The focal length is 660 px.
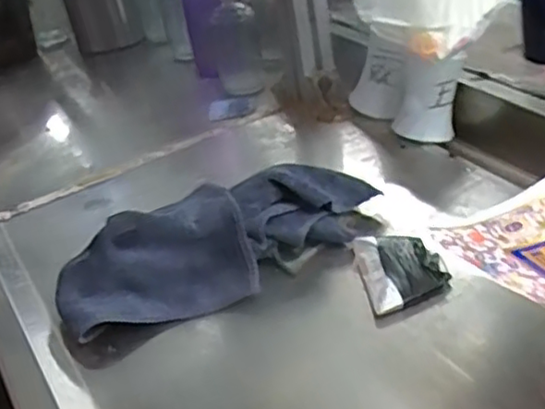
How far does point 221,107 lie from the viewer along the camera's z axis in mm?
789

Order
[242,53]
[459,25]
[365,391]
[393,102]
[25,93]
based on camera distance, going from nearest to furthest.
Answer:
1. [365,391]
2. [459,25]
3. [393,102]
4. [242,53]
5. [25,93]

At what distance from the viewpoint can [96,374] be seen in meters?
0.466

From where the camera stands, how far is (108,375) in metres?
0.464

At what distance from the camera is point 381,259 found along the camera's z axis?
0.490 m

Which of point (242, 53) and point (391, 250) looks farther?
point (242, 53)

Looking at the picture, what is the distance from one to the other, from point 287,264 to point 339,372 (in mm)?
114

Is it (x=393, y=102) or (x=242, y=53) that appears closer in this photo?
(x=393, y=102)

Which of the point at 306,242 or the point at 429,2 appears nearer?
the point at 429,2

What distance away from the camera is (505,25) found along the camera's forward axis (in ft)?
2.352

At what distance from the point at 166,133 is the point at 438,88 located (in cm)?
32.0

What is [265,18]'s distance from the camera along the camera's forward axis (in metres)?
0.810

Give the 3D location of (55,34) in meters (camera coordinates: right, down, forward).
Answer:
(-0.333, -0.261, 1.040)

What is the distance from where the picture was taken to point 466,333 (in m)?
0.430

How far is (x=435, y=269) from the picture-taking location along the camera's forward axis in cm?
47.5

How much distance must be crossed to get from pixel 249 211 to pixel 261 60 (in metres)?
0.361

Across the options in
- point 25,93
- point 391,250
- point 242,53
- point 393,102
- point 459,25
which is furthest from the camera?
point 25,93

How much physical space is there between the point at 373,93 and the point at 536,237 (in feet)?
1.056

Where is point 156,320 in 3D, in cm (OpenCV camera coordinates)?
(-8.5, 8.6, 48.8)

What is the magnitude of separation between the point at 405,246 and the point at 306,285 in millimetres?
81

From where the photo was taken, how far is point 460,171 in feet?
1.922

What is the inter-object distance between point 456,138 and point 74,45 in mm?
670

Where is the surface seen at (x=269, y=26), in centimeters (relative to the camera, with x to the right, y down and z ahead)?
(-0.4, -21.4, 80.1)
